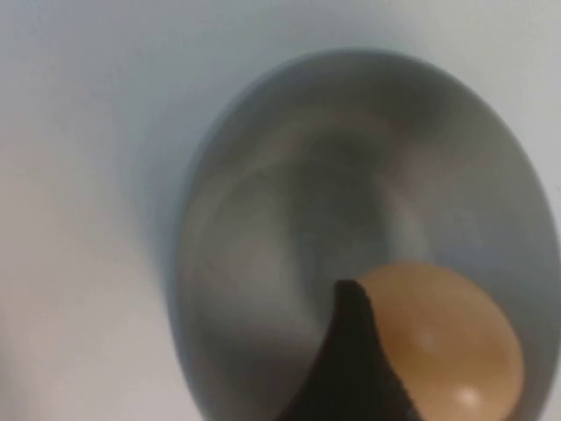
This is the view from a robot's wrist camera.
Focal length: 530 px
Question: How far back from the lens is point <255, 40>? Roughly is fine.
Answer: 21 cm

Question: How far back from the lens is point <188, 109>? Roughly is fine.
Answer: 19 cm

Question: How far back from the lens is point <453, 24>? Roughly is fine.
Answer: 26 cm

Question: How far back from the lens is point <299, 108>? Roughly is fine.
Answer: 20 cm

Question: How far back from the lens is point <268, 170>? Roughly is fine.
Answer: 20 cm

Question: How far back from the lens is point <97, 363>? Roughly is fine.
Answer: 16 cm

